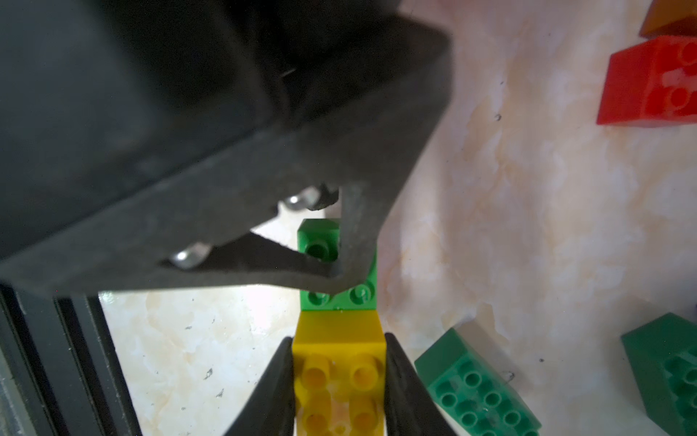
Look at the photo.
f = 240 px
How far forward must the end effector still travel before its fingertips draw even with the green brick at pixel (465, 386) in inches? Answer in a sentence.
Moving straight along its axis, the tool tip reaches the level of the green brick at pixel (465, 386) after 0.6 inches.
How far up or down in the gripper frame must the TCP shift to be aligned with the green brick at pixel (465, 386) in inches? Answer in a sentence.
The vertical component of the green brick at pixel (465, 386)'s offset from the gripper axis, in the wrist image, is 1.8 inches down.
Give me the in-plane correction for aiming the gripper at the yellow brick at pixel (339, 347). (in inches) Answer in a sentence.
Relative to where the gripper currently aims, the yellow brick at pixel (339, 347) lies 0.0 inches to the left and 0.6 inches up.
hmm, the green brick at pixel (465, 386)... left of my hand or right? Answer in a sentence.
To bring the tool in line with the green brick at pixel (465, 386), nudge it right.
